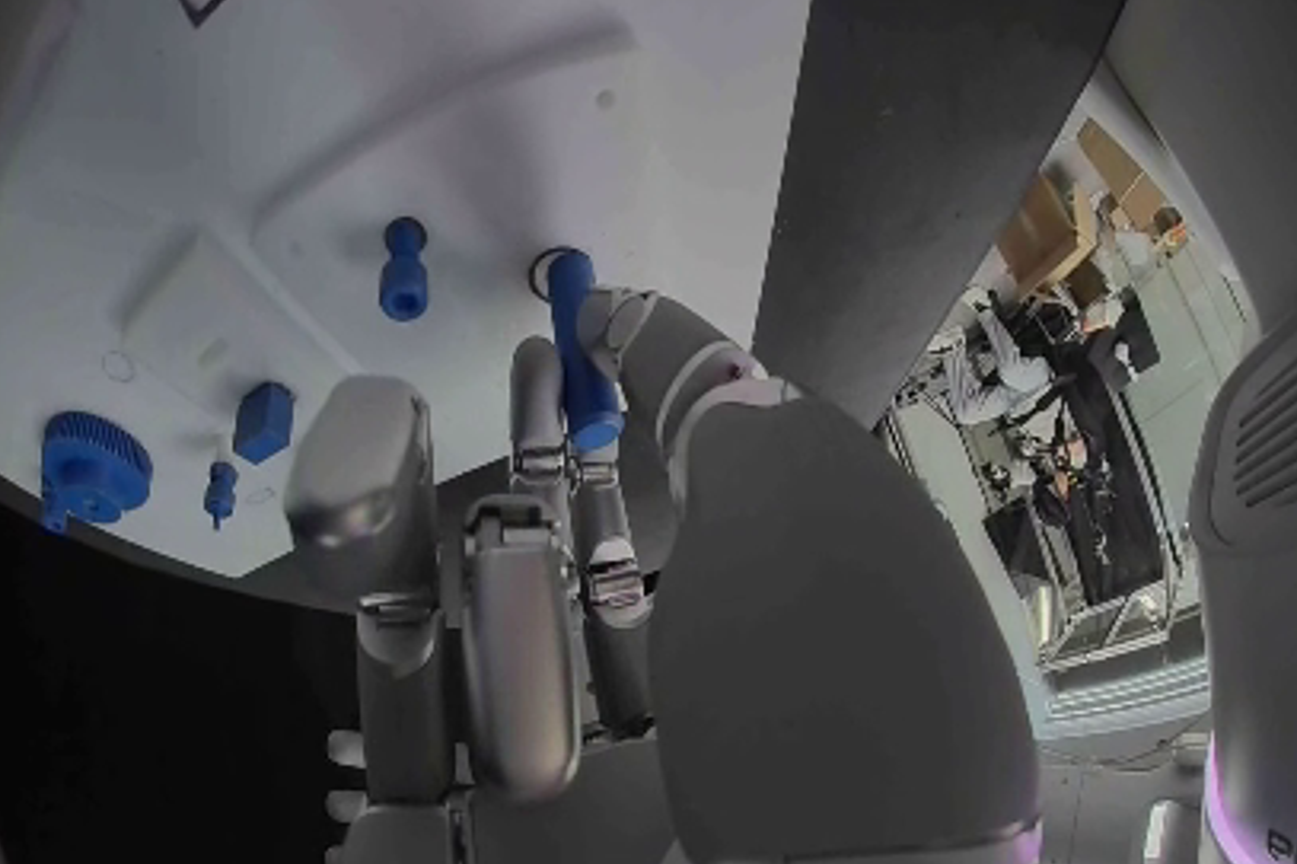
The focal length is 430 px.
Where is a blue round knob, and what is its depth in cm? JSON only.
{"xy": [406, 285], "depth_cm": 9.2}
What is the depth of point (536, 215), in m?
0.11
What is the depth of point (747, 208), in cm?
14.6
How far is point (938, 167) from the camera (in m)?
0.16
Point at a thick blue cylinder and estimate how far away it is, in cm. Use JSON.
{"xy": [565, 291], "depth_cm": 12.4}
